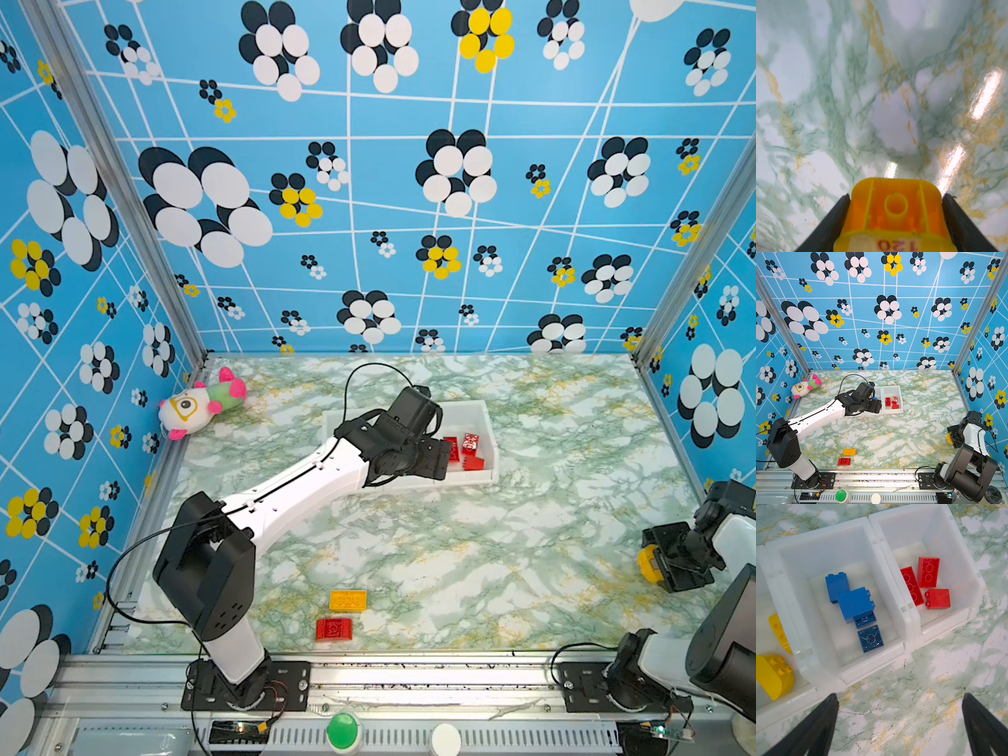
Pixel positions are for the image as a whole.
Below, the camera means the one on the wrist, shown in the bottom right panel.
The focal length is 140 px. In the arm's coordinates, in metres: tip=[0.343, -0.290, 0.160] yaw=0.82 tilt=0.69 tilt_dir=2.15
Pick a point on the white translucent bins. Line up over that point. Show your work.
White translucent bins: at (907, 623)
Going straight down, the gripper lands at: (879, 670)
Error right in the image ≈ 0.026 m
Error up in the image ≈ 0.060 m
Image right, in the arm's axes = (cos(yaw), sin(yaw)) = (cos(0.82), sin(0.82)) = (0.682, 0.731)
Image up, in the arm's axes = (-sin(yaw), cos(yaw)) = (-0.731, 0.682)
Move = error right × image right + error up × image up = 0.026 × (0.682, 0.731) + 0.060 × (-0.731, 0.682) = (-0.026, 0.060) m
Target = tip + move = (0.343, -0.290) + (-0.026, 0.060) = (0.317, -0.230) m
Distance to move = √((-0.026)² + 0.060²) = 0.065 m
Lined up to begin with (within 0.02 m)? 0.065 ≥ 0.02, so no
